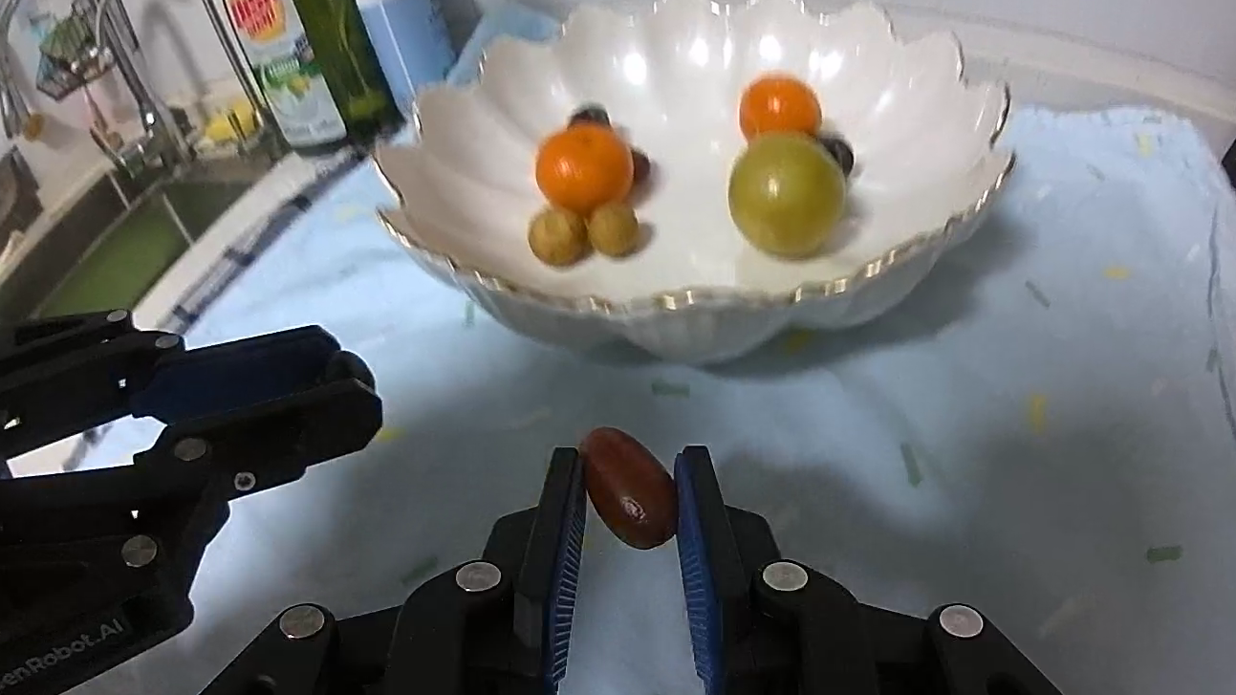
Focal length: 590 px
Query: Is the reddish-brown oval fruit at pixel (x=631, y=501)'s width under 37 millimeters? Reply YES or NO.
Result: YES
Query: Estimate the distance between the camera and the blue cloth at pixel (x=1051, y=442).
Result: Maybe 163 millimeters.
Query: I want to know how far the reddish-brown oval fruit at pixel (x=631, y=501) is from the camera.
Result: Roughly 115 millimeters.
